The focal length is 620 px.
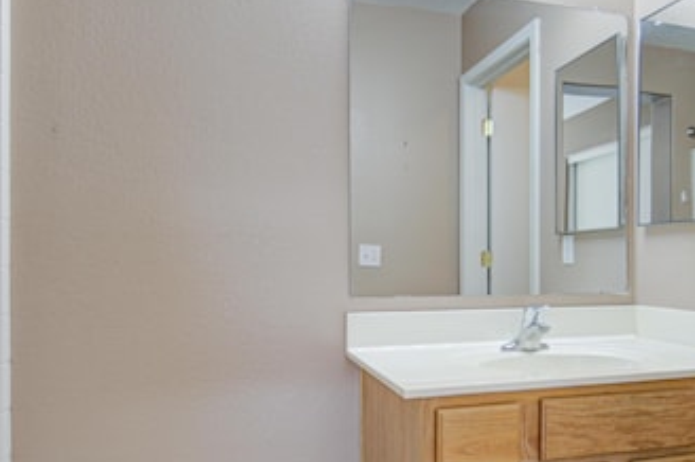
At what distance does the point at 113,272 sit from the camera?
162 centimetres

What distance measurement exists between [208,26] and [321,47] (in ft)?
0.96

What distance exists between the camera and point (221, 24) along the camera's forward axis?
5.59 feet

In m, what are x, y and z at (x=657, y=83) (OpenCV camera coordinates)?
(0.95, -0.45, 1.81)

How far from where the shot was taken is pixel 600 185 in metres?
1.90

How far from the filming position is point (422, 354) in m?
1.66

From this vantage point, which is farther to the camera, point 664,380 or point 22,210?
point 22,210

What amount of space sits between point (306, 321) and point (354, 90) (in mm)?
652

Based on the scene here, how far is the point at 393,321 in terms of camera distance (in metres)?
1.75

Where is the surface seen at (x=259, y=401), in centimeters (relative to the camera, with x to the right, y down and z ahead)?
(-23, 45, 168)

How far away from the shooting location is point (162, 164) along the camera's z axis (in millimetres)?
1657

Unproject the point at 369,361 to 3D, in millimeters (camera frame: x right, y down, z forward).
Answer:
(61, 331, 1572)

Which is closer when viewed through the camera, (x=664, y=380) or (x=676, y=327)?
(x=664, y=380)

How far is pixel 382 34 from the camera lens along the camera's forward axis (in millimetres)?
1780

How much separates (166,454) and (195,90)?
931 millimetres

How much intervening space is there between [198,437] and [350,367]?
0.43 meters

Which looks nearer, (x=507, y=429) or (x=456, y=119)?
(x=507, y=429)

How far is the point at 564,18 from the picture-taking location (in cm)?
190

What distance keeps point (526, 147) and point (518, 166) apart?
0.06m

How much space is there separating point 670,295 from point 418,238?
796 mm

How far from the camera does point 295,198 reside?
1723 mm
